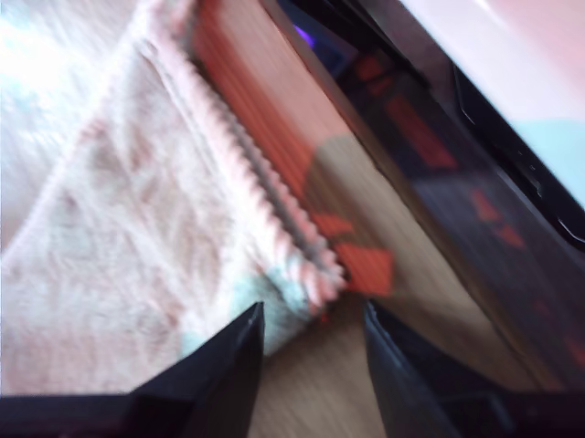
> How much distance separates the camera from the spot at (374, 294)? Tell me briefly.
The spot at (374, 294) appears at a camera distance of 13.5 cm.
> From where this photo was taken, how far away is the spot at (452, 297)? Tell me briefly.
Along the camera's viewing axis, the spot at (452, 297) is 12.2 cm out.
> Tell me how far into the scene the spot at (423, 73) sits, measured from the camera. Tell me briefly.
In camera coordinates, the spot at (423, 73) has a depth of 12.7 cm.
